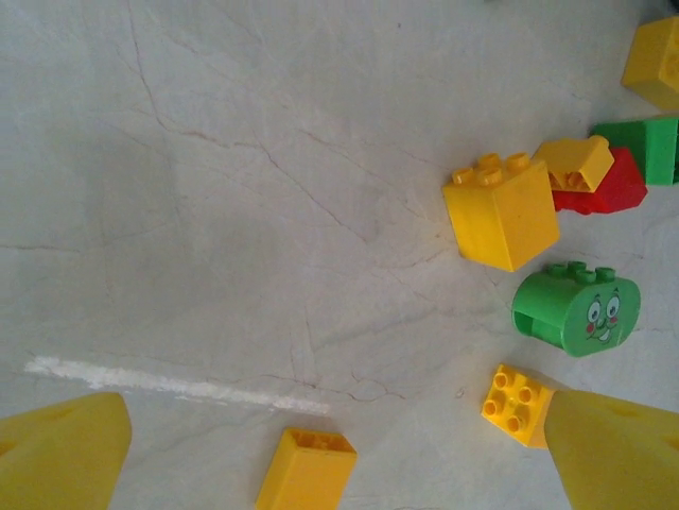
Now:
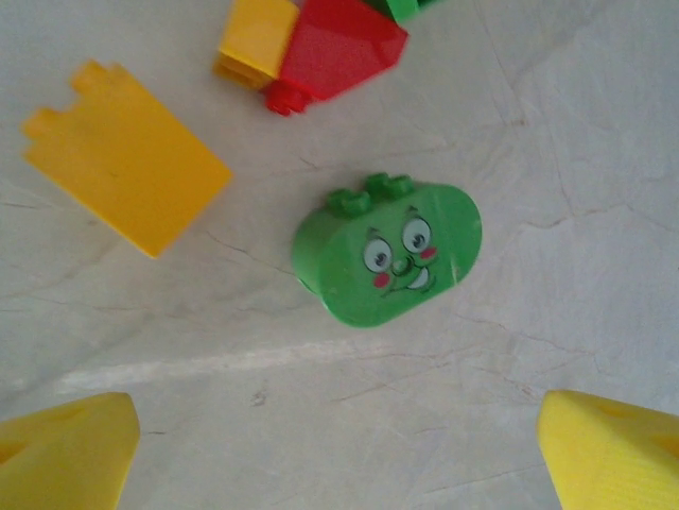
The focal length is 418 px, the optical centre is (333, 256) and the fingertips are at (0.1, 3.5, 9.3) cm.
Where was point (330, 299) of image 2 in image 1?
[566, 331]
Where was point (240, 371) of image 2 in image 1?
[460, 367]
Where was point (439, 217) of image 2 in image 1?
[625, 300]
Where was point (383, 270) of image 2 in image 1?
[593, 322]
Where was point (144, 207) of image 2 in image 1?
[520, 241]
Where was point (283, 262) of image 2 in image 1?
[509, 300]
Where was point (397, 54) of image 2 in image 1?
[640, 201]
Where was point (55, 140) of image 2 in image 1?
[506, 190]
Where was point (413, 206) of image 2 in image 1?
[617, 288]
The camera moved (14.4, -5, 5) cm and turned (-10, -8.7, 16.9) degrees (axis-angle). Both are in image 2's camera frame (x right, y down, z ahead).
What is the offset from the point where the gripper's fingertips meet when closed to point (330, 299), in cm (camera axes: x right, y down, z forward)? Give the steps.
Same point in image 1: (566, 331)
Lens distortion: small
Without the rotation = (566, 331) rotated by (10, 8.7, -16.9) degrees = (659, 174)
Disparity in x = 659 - 330 = 329 px
Pixels from centre = 659 - 333 = 326 px
Depth = (focal length · move right - pixels from centre · move ahead) / disparity = (418 · 14.4 - 326 · 5) / 329 = (6019.2 - 1630) / 329 = 4389.2 / 329 = 13.3 cm
Right of the camera = (x - centre x) · depth / focal length = (330 - 333) · 13.3 / 418 = -0.1 cm
Down from the camera = (y - centre y) · depth / focal length = (299 - 256) · 13.3 / 418 = 1.4 cm
From the fingertips = (right, down, depth) - fingertips = (-0.1, 1.4, 13.3) - (0.1, 3.5, 9.3) = (-0.2, -2.1, 4.0) cm
Between the fingers? no
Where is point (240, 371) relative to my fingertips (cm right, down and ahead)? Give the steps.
Same point in image 1: (460, 367)
Lens distortion: small
Without the rotation = (460, 367) rotated by (10, 8.7, -16.9) degrees = (546, 245)
Disparity in x = 546 - 240 = 306 px
Pixels from centre = 546 - 333 = 213 px
Depth = (focal length · move right - pixels from centre · move ahead) / disparity = (418 · 14.4 - 213 · 5) / 306 = (6019.2 - 1065) / 306 = 4954.2 / 306 = 16.2 cm
Right of the camera = (x - centre x) · depth / focal length = (240 - 333) · 16.2 / 418 = -3.6 cm
Down from the camera = (y - centre y) · depth / focal length = (371 - 256) · 16.2 / 418 = 4.5 cm
From the fingertips = (right, down, depth) - fingertips = (-3.6, 4.5, 16.2) - (0.1, 3.5, 9.3) = (-3.7, 1.0, 6.9) cm
Between the fingers? no
